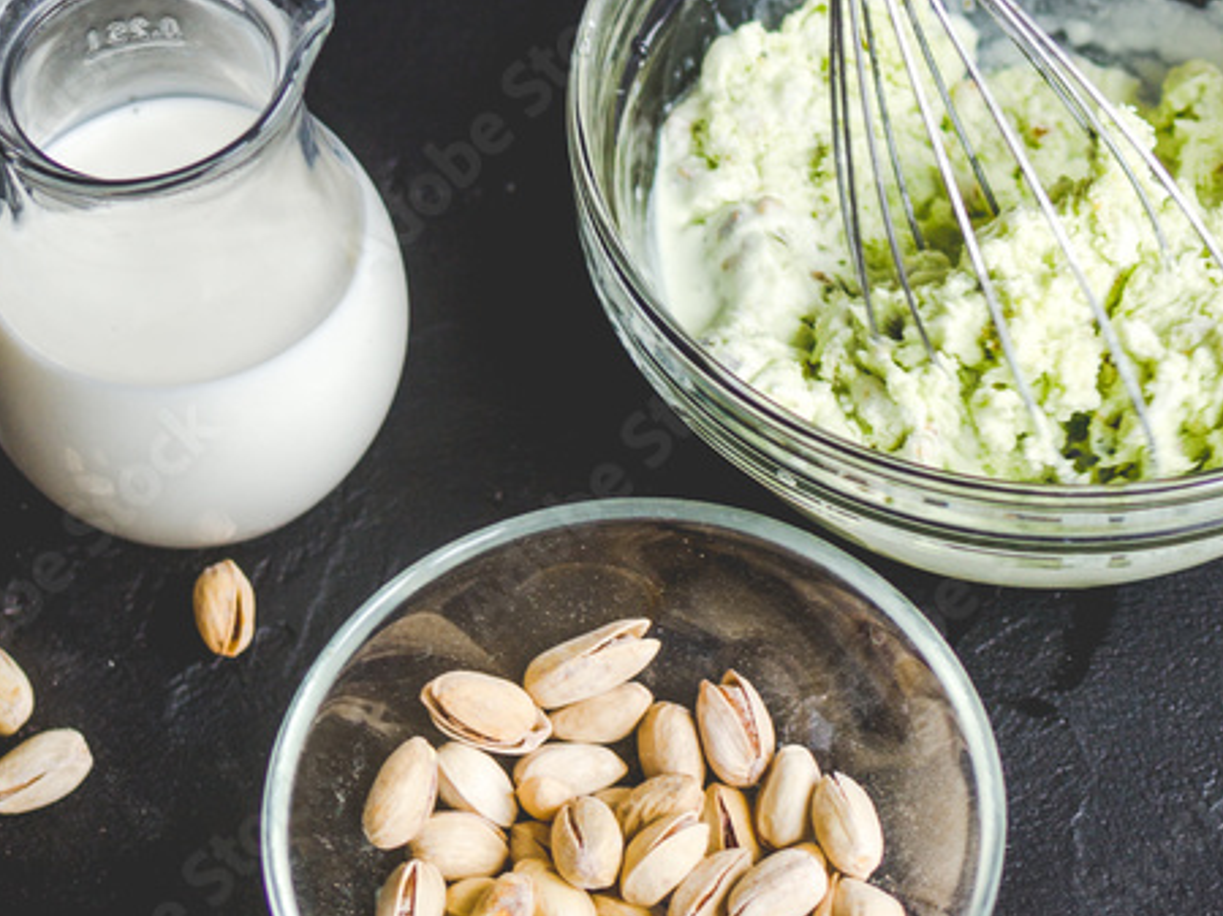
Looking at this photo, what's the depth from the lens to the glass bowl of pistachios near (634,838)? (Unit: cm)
60 centimeters from the camera.
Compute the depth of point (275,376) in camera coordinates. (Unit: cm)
About 60 centimeters.
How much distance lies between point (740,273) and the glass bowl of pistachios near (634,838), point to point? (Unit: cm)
Just about 10 centimeters.
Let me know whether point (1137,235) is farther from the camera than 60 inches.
Nope.
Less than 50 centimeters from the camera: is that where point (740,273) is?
Nope.
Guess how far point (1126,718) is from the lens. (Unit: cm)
The depth is 63 centimeters.
